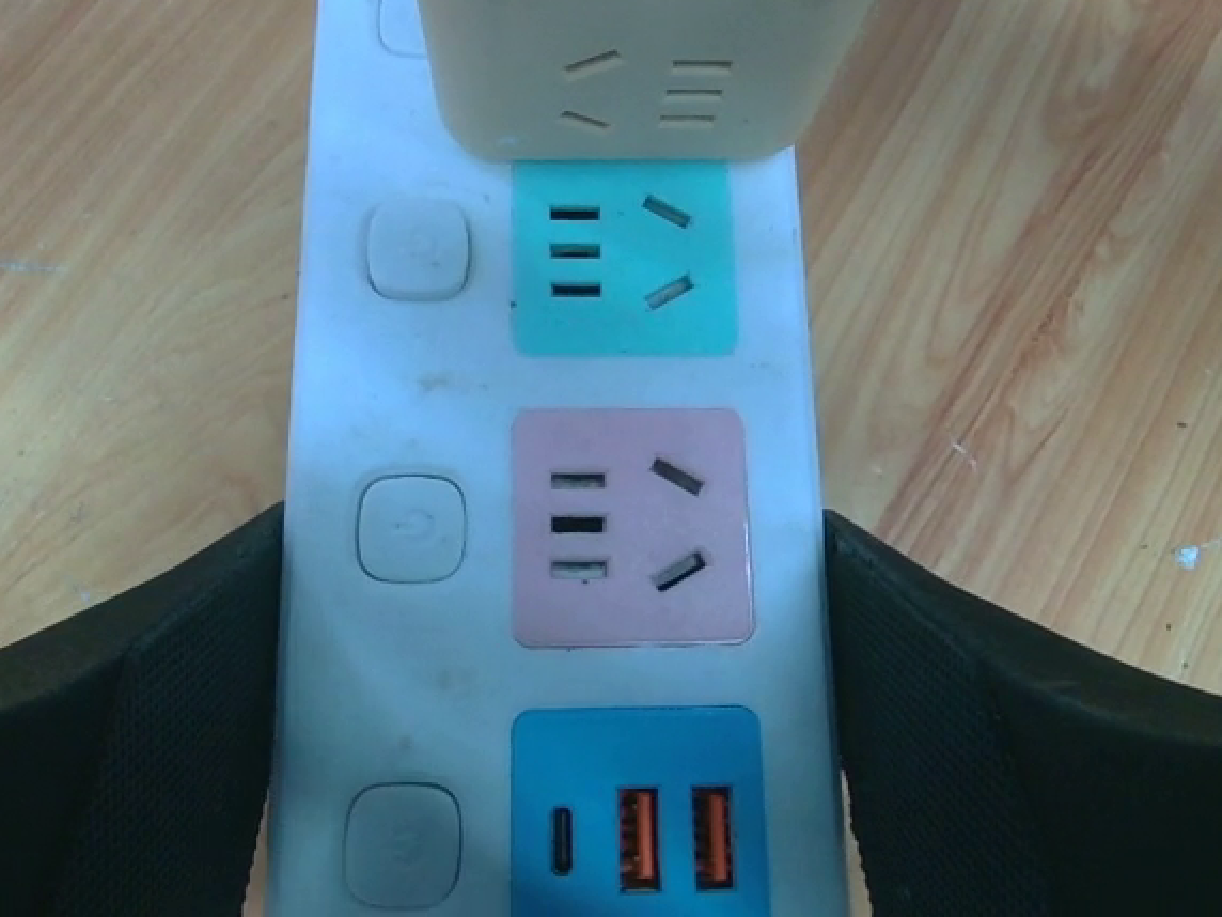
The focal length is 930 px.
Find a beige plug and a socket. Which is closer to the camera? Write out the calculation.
Beige plug: at (641, 18), depth ≈ 10.6 cm
Socket: at (629, 477), depth ≈ 12.9 cm
Comparison: 10.6 < 12.9
Closer: beige plug
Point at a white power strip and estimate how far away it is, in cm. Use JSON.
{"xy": [554, 740], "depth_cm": 12.0}
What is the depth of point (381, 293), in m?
0.134
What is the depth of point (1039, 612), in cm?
16.1
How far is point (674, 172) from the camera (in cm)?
13.9
